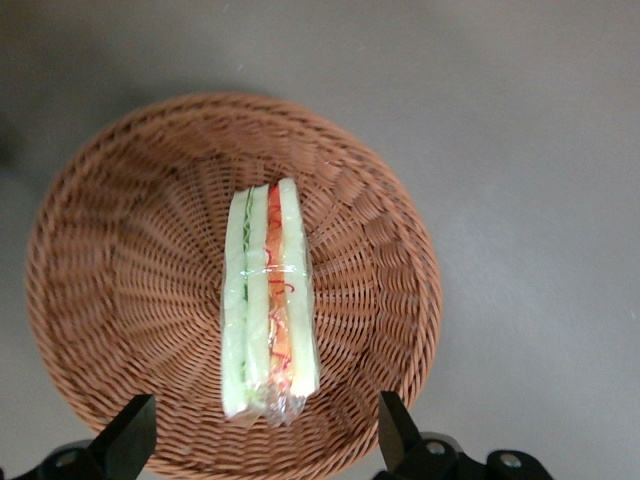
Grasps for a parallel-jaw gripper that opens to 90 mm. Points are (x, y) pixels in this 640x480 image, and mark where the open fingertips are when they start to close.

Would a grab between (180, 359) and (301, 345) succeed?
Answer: No

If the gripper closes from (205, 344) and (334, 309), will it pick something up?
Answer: Yes

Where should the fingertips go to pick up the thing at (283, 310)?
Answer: [[204, 304], [328, 287]]

